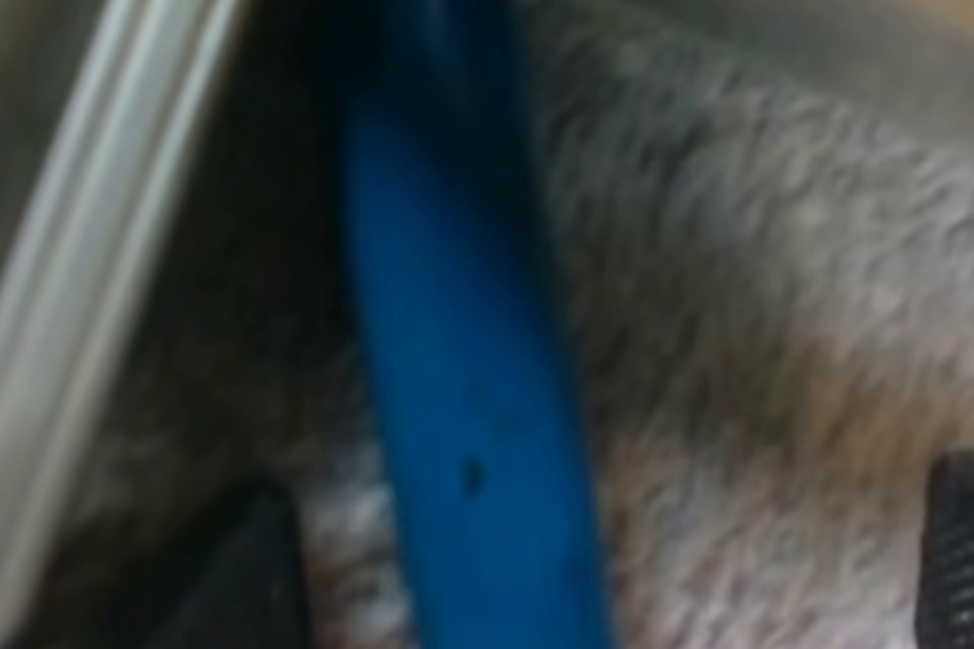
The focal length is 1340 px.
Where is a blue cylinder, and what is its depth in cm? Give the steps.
Location: (461, 413)
Endpoints: (361, 341), (553, 309)
Span in the image = √((553 − 361)² + (341 − 309)²) = 195 px
Actual span ≈ 1.6 cm
Depth = focal length × actual span ÷ span in the image = 1340 × 1.6 ÷ 195 = 11.0 cm
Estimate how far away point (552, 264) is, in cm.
11.7
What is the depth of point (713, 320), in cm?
13.4
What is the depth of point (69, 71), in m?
0.092
